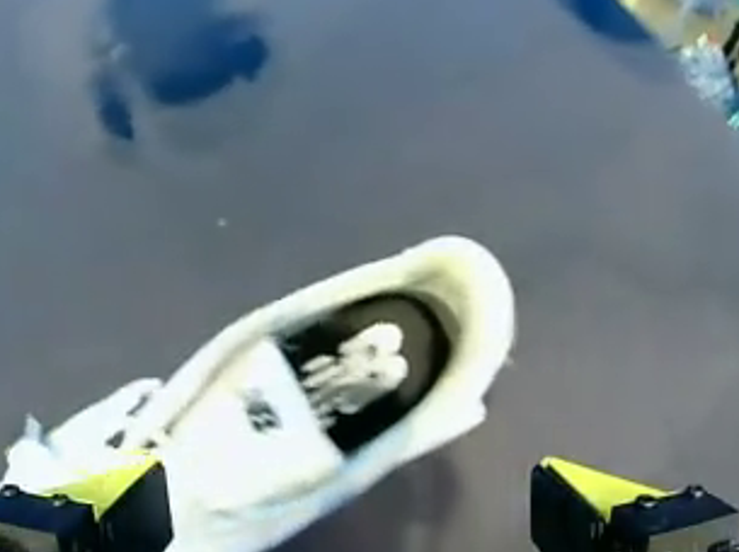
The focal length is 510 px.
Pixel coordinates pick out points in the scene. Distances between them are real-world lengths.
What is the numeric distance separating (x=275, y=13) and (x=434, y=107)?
0.149 metres

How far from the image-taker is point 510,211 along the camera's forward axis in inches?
12.06

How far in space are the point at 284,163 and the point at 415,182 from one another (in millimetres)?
82

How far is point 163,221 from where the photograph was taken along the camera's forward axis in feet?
0.966

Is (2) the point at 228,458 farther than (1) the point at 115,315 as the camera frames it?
No

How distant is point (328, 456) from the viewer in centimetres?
16.7

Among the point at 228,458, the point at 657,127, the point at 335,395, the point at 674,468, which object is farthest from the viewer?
the point at 657,127

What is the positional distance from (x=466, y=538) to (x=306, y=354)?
0.449ft

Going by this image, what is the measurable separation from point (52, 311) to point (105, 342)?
4.5 cm

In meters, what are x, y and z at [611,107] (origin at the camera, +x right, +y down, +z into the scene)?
(0.182, -0.126, 0.340)

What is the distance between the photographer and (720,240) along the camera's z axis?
1.015 ft

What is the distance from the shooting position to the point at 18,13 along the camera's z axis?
0.361 metres

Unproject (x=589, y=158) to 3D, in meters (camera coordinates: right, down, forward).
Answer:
(0.152, -0.080, 0.323)

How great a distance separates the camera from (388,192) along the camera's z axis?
0.307 m

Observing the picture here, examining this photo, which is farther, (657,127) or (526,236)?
(657,127)

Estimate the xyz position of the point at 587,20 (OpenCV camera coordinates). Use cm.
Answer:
(18.7, -21.7, 37.1)

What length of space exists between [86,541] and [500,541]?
0.238 meters

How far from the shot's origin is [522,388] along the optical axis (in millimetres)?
272

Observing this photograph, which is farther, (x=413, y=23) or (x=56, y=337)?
(x=413, y=23)

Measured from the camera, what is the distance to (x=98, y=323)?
0.272 metres

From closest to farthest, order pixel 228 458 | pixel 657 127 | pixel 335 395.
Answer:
pixel 228 458 < pixel 335 395 < pixel 657 127

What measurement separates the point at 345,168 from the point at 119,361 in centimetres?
17.8

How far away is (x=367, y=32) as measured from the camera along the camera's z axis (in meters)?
0.351
